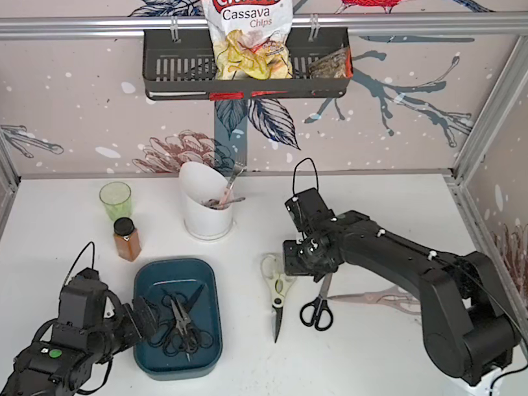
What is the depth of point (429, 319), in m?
0.552
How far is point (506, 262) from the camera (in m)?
1.098
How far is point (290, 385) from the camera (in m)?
0.884
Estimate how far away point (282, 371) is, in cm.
89.8
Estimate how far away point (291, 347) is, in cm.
92.5
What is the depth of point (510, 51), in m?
1.010
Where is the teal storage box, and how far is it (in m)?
(187, 341), 0.923 m
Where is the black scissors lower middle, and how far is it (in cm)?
(165, 335), 93.8 cm
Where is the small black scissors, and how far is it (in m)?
(191, 337), 0.924 m
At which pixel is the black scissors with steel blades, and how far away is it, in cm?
(318, 312), 96.9 cm
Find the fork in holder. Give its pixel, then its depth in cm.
(227, 200), 105.4 cm
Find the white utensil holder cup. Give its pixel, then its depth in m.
(208, 211), 1.005 m
